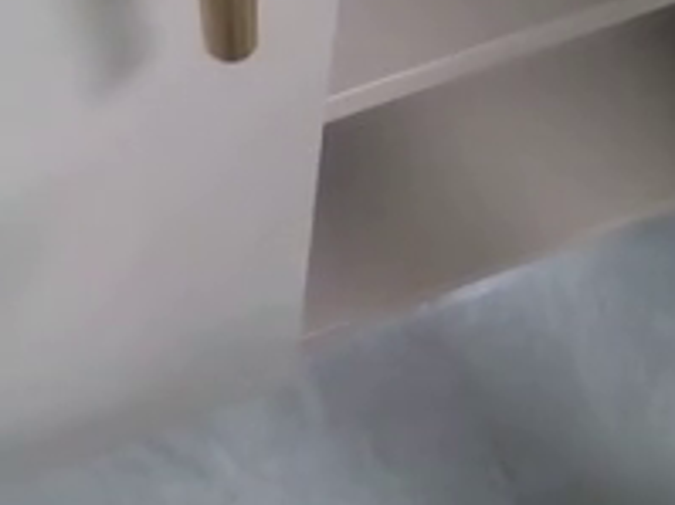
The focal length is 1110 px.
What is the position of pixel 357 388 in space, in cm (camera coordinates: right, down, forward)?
(1.1, 9.0, 74.4)

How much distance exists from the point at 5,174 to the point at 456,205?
16.20 inches

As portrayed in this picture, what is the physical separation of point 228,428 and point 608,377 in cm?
25.7

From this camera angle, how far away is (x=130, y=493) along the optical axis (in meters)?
0.705

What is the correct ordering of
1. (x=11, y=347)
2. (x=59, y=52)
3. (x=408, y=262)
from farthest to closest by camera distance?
1. (x=408, y=262)
2. (x=11, y=347)
3. (x=59, y=52)

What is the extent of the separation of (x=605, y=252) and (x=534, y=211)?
14.7 centimetres

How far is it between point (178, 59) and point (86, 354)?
0.712ft

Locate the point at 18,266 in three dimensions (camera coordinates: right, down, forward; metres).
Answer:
(-0.101, 0.004, 0.342)

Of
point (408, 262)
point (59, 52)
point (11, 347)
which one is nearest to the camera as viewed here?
point (59, 52)

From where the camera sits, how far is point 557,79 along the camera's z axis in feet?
2.280

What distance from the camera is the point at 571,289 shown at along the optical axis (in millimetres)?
783

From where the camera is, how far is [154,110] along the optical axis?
0.287 metres

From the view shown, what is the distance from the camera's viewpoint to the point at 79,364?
0.465 meters

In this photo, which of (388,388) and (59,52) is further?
(388,388)

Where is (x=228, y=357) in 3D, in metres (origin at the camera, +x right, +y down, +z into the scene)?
(-0.056, 0.052, 0.552)

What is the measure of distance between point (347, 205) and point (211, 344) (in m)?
0.166

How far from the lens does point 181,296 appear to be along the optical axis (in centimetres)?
43.9

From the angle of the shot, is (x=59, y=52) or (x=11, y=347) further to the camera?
(x=11, y=347)

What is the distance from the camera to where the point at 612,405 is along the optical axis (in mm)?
758

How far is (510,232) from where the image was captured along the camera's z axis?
0.663 m

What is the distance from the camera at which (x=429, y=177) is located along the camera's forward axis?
666 mm

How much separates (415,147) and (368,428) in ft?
0.630

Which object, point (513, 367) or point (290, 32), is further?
point (513, 367)
